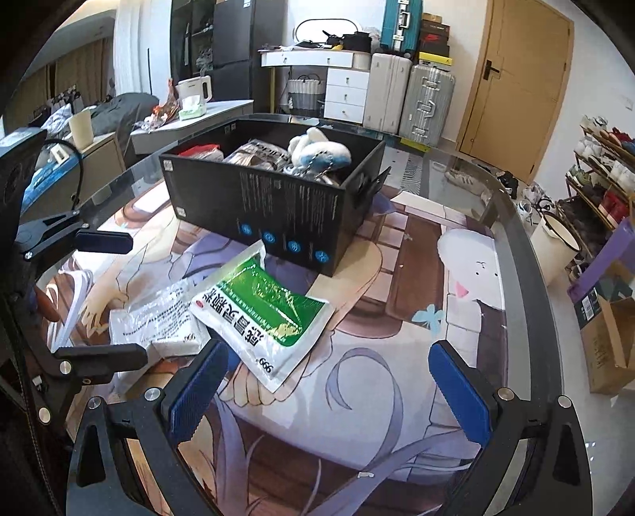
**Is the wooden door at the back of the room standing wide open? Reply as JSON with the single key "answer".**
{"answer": "no"}

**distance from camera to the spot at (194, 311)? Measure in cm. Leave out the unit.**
13.7

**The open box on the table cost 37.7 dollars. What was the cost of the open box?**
37.7 dollars

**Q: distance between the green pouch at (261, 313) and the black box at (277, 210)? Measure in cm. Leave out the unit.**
6.7

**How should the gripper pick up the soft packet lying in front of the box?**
Pinch it gently without puncturing it

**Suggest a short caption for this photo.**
Robot gripper over a cluttered table

